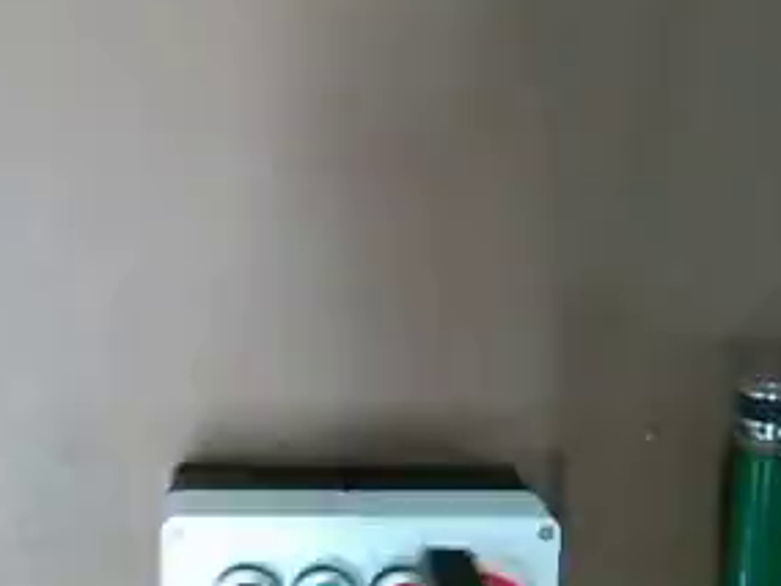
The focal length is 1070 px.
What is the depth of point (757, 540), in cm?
45.9
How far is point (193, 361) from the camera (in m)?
0.512
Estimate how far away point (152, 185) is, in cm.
50.2
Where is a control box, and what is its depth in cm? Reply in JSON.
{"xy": [358, 562], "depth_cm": 45.6}
